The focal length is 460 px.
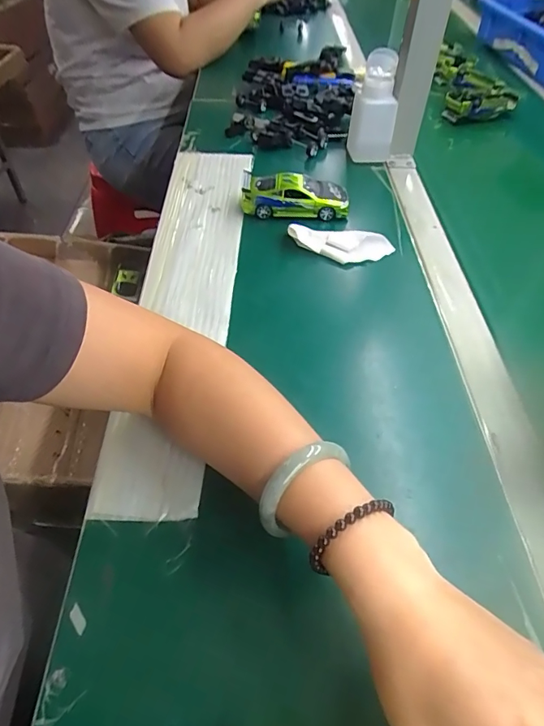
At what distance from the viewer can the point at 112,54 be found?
0.984m

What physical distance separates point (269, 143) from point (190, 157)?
0.123m

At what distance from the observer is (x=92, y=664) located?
0.261 meters

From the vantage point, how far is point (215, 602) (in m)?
0.288

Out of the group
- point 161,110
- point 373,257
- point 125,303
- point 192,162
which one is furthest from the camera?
point 161,110

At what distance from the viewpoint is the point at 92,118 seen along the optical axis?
1.063 metres

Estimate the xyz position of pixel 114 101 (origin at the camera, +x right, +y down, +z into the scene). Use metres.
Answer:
(-0.356, -0.592, 1.046)

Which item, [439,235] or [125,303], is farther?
[439,235]

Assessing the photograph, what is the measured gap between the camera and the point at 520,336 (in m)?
1.033

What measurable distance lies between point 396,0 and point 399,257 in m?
1.674

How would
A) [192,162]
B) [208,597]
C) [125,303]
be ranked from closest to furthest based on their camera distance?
[208,597] < [125,303] < [192,162]

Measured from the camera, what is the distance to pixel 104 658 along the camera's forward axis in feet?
0.864

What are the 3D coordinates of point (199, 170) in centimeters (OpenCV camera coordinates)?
(-10.2, -26.9, 64.5)

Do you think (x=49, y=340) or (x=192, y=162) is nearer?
(x=49, y=340)

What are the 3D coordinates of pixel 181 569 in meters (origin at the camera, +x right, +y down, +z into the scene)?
(-0.059, 0.135, 0.300)

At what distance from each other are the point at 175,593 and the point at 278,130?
0.641 m

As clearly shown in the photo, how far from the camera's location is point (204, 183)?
24.34 inches

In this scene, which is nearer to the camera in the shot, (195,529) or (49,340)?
(49,340)

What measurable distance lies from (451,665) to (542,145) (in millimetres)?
871

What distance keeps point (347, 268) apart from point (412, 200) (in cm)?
19.7

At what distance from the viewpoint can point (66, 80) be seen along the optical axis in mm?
1051

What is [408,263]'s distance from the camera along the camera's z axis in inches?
20.20

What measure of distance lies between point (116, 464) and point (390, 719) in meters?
0.233
